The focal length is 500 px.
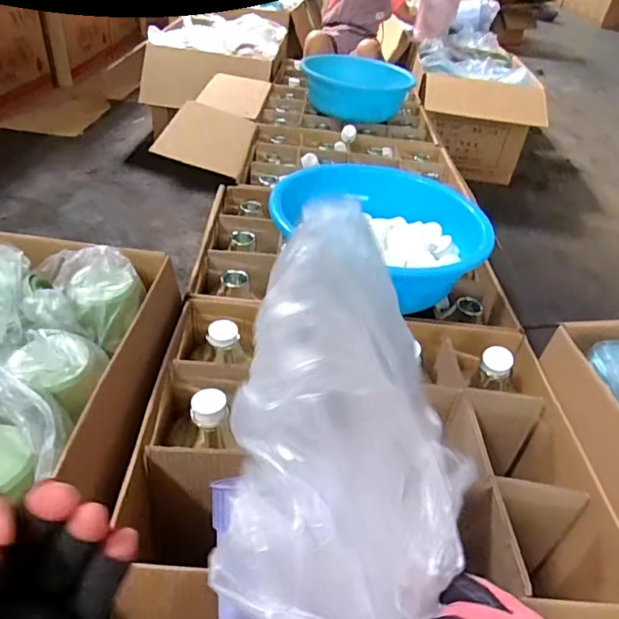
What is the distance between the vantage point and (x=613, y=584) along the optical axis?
0.586 meters

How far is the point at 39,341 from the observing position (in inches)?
23.78

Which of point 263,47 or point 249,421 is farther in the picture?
point 263,47

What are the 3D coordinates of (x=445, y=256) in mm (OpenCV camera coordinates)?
(245, -95, 903)

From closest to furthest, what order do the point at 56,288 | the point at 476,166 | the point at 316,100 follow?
the point at 56,288, the point at 316,100, the point at 476,166

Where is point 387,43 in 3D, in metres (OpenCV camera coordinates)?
(0.408, -1.391, 2.625)

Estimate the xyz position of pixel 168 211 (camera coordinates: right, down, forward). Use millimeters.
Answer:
(-508, -354, 1813)

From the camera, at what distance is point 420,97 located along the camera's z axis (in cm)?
197.4

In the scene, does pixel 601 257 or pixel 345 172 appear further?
pixel 601 257

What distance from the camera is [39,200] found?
1714 millimetres

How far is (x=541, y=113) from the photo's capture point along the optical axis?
1945 mm

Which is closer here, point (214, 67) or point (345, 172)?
point (345, 172)

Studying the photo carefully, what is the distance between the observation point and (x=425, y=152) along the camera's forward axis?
4.964 feet

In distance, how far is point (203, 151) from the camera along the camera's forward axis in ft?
4.054

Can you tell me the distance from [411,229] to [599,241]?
1420 mm

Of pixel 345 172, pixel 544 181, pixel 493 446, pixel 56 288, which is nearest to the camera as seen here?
pixel 56 288

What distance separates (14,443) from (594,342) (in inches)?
31.14

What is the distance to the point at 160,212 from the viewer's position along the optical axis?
1799 millimetres

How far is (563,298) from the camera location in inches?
56.69

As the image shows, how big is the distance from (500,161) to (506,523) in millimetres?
1920

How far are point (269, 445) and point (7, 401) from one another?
398 mm

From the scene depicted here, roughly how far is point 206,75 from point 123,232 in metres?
0.746

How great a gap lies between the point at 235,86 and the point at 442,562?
177.1cm
